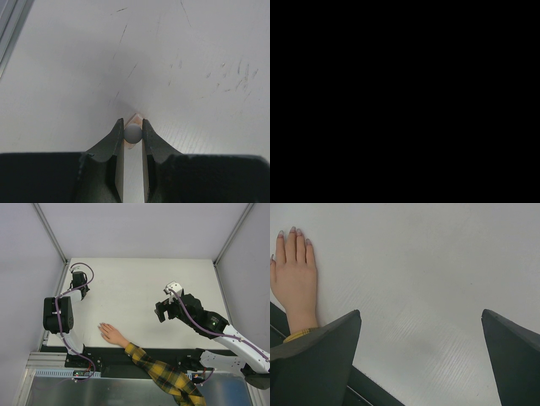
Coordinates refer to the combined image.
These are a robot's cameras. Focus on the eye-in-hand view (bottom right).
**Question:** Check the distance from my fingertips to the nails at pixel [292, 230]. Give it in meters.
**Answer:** 0.418 meters

